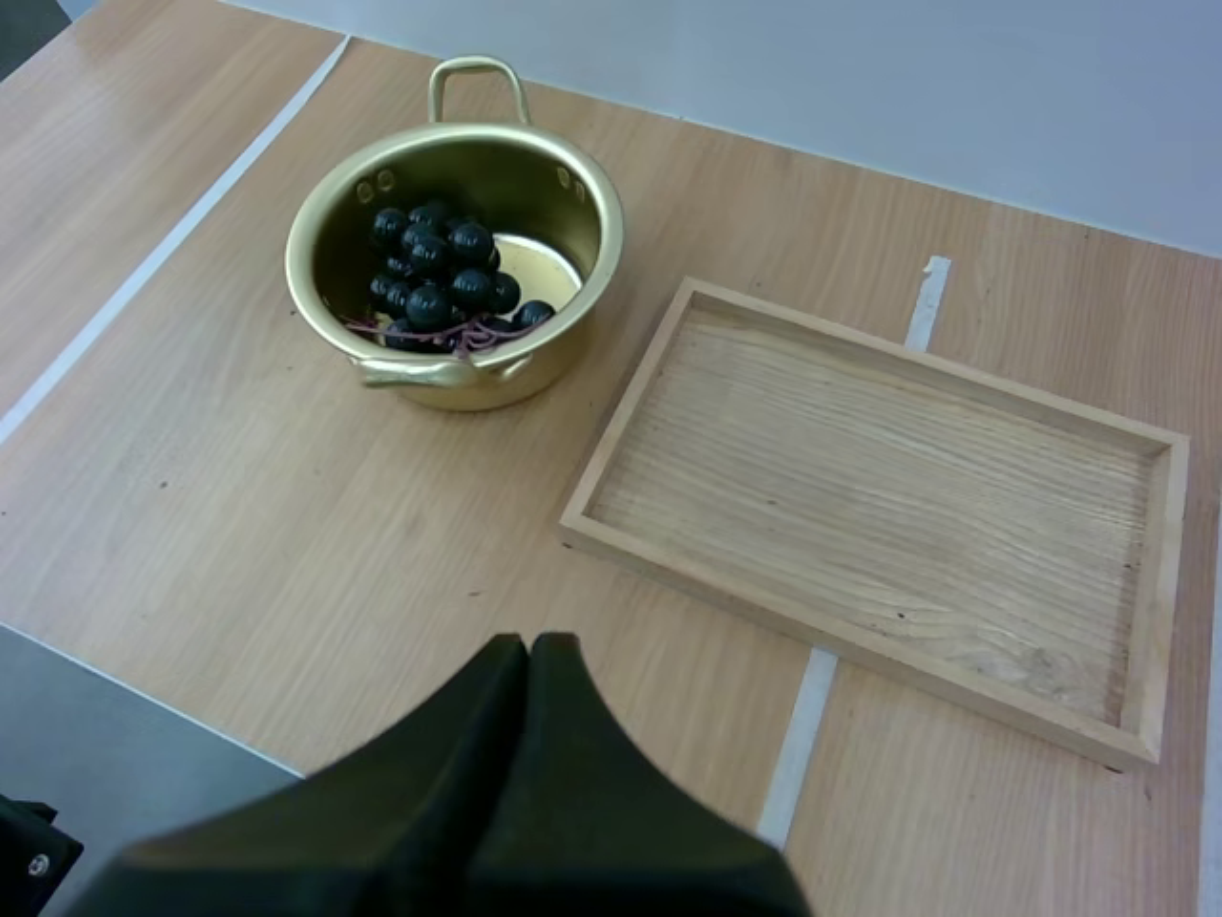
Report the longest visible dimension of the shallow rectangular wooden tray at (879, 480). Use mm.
263
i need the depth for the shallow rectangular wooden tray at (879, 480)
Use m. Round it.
0.36
